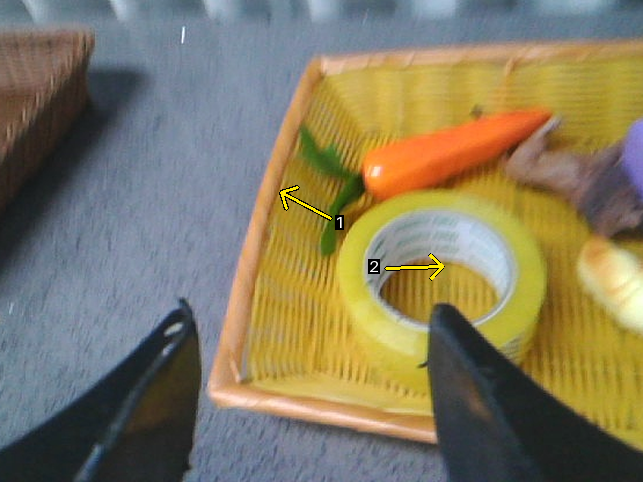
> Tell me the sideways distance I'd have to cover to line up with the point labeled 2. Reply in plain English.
9.1 centimeters right or so.
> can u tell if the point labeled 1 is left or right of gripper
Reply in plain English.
Left, no doubt.
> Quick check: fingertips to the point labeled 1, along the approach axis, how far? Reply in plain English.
25.1 centimeters from the fingertips.
